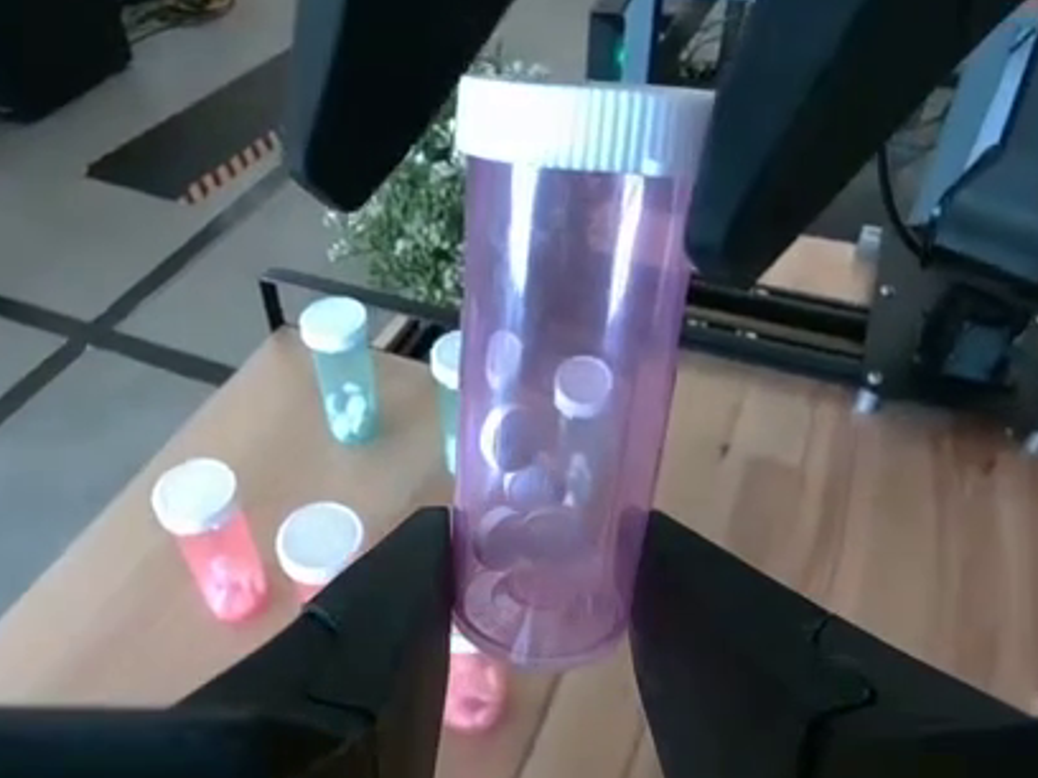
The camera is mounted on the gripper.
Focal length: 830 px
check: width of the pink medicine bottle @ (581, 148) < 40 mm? Yes.
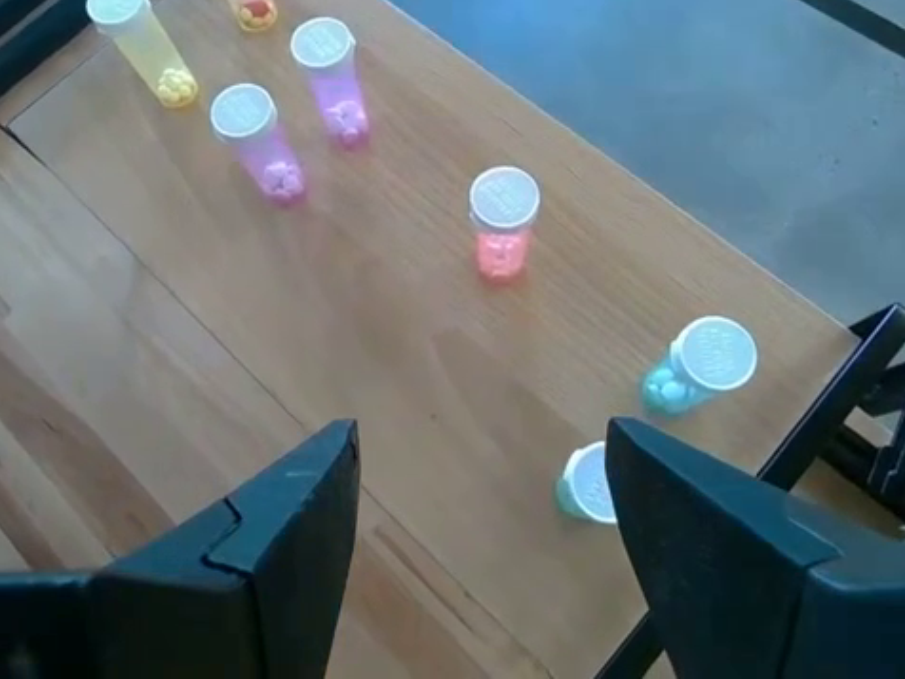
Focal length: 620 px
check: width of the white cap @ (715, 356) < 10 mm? No.
